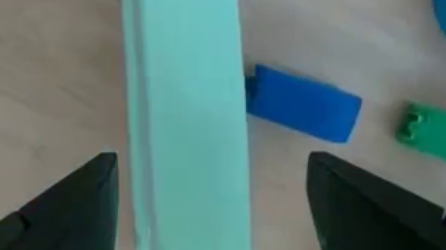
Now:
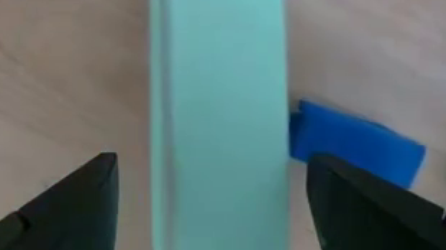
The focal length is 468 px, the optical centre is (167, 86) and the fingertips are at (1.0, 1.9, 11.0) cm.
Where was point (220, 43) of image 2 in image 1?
[185, 17]
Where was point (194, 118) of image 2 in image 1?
[167, 91]
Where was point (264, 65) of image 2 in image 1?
[223, 42]
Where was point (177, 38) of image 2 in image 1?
[149, 14]
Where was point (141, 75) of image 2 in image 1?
[118, 52]
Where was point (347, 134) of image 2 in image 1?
[296, 91]
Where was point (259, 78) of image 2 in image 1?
[220, 54]
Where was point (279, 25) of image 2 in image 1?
out of view
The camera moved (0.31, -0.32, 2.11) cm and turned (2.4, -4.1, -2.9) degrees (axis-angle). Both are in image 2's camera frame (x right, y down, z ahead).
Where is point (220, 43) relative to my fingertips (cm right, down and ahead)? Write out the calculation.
In image 1: (185, 17)
Lens distortion: small
Without the rotation = (185, 17) rotated by (-2.4, 4.1, 2.9) degrees = (221, 38)
Parallax in y = 38 - 43 = -5 px, too small to triangulate
Estimated depth ≈ 11.1 cm
Right of the camera = (x - centre x) × depth / focal length = (220 - 167) × 11.1 / 468 = 1.3 cm
Down from the camera = (y - centre y) × depth / focal length = (43 - 86) × 11.1 / 468 = -1.0 cm
From the fingertips = (right, down, depth) - fingertips = (1.3, -1.0, 11.1) - (1.0, 1.9, 11.0) = (0.3, -2.9, 0.1) cm
If I closed now, would that point be between the fingertips? no
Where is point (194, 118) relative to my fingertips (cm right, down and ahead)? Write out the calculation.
In image 1: (167, 91)
Lens distortion: small
Without the rotation = (167, 91) rotated by (-2.4, 4.1, 2.9) degrees = (200, 112)
Parallax in x = 200 - 194 = 6 px, too small to triangulate
Estimated depth ≈ 11.1 cm
Right of the camera = (x - centre x) × depth / focal length = (194 - 167) × 11.1 / 468 = 0.6 cm
Down from the camera = (y - centre y) × depth / focal length = (118 - 86) × 11.1 / 468 = 0.8 cm
From the fingertips = (right, down, depth) - fingertips = (0.6, 0.8, 11.1) - (1.0, 1.9, 11.0) = (-0.4, -1.1, 0.1) cm
If I closed now, would that point be between the fingertips? maybe
